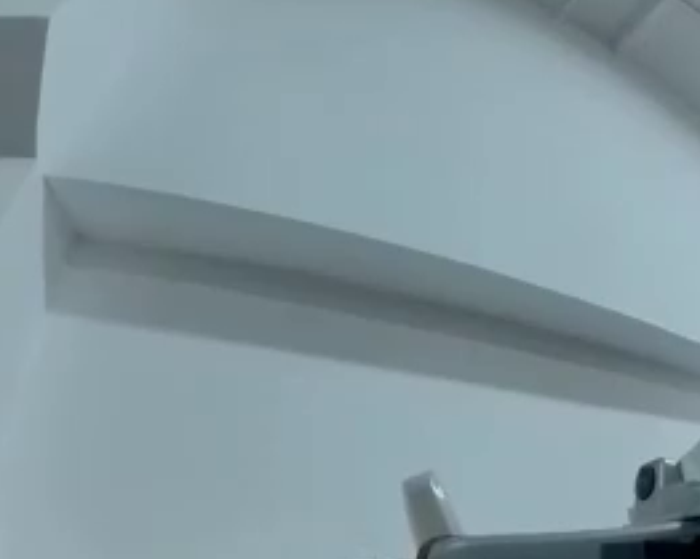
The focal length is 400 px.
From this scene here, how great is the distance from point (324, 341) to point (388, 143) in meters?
0.39

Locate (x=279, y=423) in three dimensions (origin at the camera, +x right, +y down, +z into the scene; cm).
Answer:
(-11.6, 22.8, 61.0)

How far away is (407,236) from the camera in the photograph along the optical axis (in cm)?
65.7

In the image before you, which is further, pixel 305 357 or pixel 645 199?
pixel 645 199

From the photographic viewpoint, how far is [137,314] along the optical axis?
0.64m

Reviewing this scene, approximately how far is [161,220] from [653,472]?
0.69 m

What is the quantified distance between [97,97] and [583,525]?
48.61 inches

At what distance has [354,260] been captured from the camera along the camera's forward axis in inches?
27.47

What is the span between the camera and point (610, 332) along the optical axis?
817 millimetres

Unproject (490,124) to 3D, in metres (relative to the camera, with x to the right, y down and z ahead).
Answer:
(0.324, -0.375, 0.926)

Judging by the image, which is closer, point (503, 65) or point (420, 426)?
point (420, 426)

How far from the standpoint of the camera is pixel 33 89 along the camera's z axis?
1.595ft

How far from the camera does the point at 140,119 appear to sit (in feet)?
2.11

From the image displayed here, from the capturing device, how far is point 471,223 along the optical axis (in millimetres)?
721

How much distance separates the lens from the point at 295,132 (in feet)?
2.35

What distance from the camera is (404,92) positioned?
88.5 cm

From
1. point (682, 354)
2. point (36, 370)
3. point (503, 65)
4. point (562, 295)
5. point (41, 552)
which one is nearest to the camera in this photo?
point (41, 552)

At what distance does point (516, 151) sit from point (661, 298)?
1.603 feet

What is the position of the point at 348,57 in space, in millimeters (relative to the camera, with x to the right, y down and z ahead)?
(-6, -509, 901)

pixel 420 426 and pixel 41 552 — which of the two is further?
pixel 420 426

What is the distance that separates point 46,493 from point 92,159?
507 millimetres

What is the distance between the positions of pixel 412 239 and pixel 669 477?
542 mm

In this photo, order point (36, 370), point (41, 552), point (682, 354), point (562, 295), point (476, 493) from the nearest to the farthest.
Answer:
1. point (41, 552)
2. point (36, 370)
3. point (476, 493)
4. point (562, 295)
5. point (682, 354)
